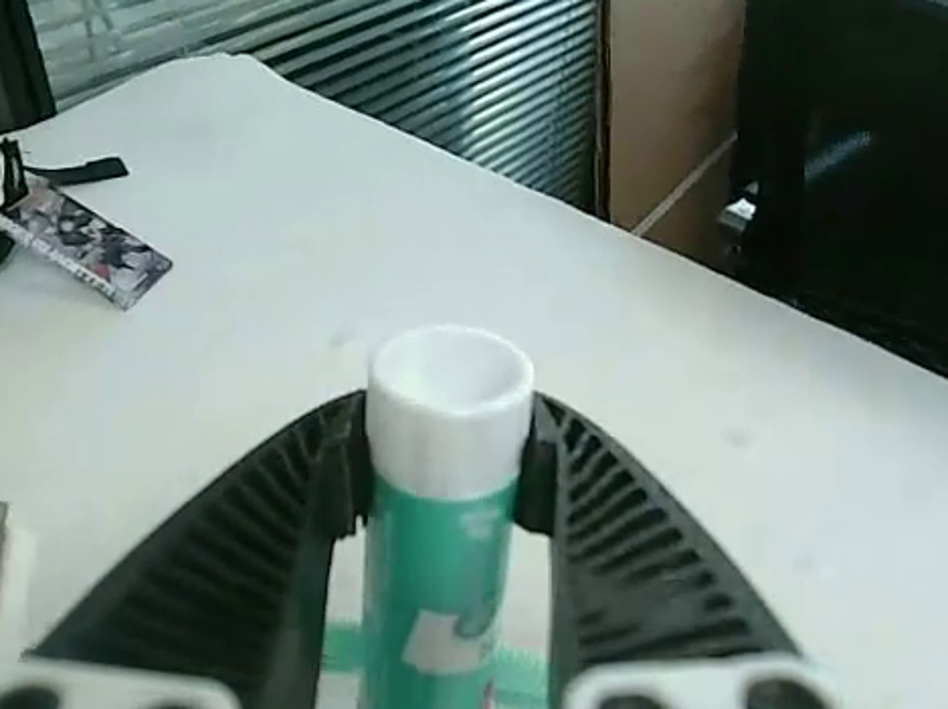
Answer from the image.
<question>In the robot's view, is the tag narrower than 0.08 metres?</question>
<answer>yes</answer>
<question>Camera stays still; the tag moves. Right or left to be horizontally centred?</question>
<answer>right</answer>
